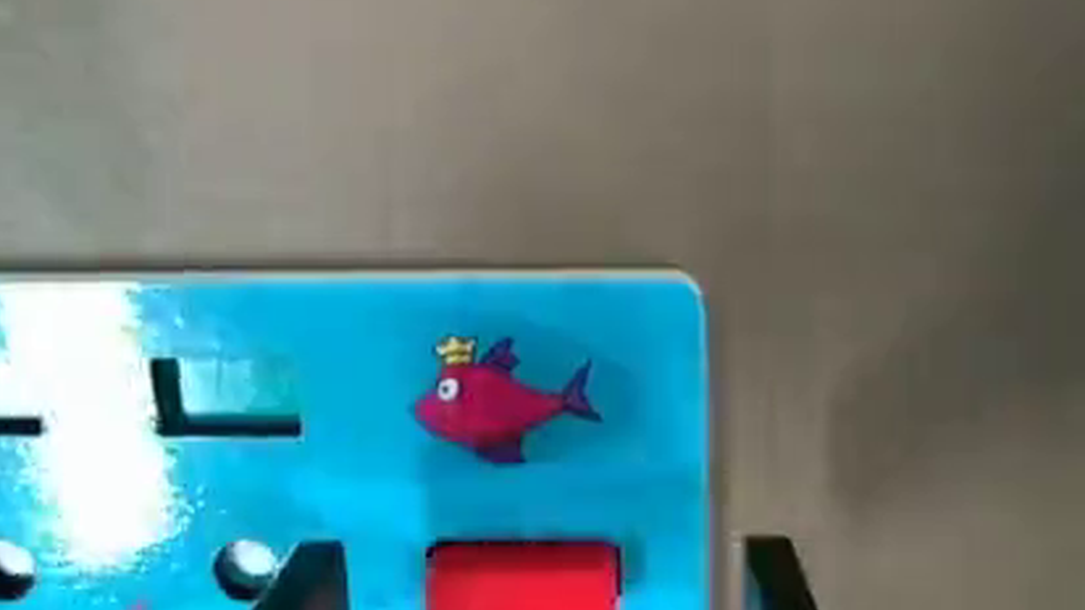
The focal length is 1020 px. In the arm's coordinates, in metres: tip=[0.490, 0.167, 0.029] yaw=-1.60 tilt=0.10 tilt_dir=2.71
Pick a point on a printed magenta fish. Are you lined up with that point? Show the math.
Printed magenta fish: pixel (505, 393)
Spot straight below the gripper: (563, 507)
Error right in the image ≈ -0.010 m
Error up in the image ≈ 0.022 m
Image right, in the arm's axes = (cos(yaw), sin(yaw)) = (cos(-1.60), sin(-1.60)) = (-0.029, -1.000)
Image up, in the arm's axes = (-sin(yaw), cos(yaw)) = (1.000, -0.029)
Move = error right × image right + error up × image up = -0.010 × (-0.029, -1.000) + 0.022 × (1.000, -0.029) = (0.022, 0.009) m
New position = tip + move = (0.490, 0.167) + (0.022, 0.009) = (0.512, 0.176) m
Distance to move = √(0.022² + 0.009²) = 0.024 m
Lined up (within 0.02 m)? 0.024 ≥ 0.02, so no
